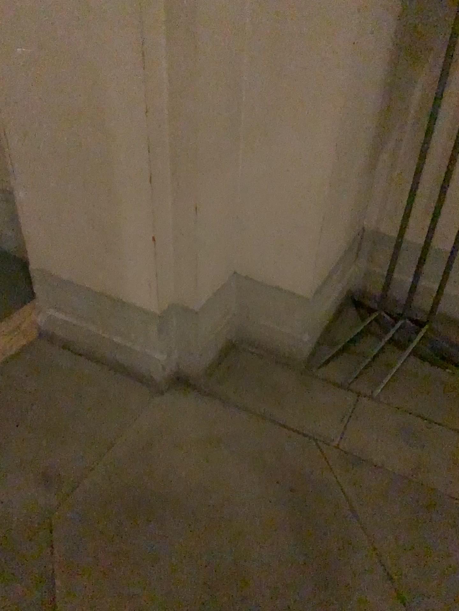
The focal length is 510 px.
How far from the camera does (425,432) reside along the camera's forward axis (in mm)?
1730

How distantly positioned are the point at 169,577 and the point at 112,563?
157 mm

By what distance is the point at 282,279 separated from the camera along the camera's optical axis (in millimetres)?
1764

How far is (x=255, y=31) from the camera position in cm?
134

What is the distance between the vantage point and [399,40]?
1.69 meters

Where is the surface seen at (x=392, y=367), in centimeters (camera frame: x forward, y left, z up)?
(197, -63, -27)

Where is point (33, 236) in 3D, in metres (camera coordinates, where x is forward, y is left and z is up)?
(1.77, 0.68, 0.22)

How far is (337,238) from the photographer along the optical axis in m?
1.85

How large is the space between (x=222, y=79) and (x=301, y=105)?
0.23m

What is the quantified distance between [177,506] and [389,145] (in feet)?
4.84

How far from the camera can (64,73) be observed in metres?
1.32

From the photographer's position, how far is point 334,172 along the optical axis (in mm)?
1573

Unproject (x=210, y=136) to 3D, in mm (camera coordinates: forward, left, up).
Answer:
(1387, 49, 443)

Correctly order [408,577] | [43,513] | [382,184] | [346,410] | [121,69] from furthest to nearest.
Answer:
[382,184] > [346,410] > [43,513] > [408,577] > [121,69]

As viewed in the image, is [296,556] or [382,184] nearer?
[296,556]

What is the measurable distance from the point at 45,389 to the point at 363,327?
127cm

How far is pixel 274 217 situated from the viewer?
65.2 inches

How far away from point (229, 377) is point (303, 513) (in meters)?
0.58

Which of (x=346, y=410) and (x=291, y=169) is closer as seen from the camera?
(x=291, y=169)

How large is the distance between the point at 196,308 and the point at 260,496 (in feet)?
2.05

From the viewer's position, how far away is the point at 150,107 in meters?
1.31

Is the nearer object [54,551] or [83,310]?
[54,551]

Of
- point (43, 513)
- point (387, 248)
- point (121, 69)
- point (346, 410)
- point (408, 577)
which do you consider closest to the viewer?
point (121, 69)
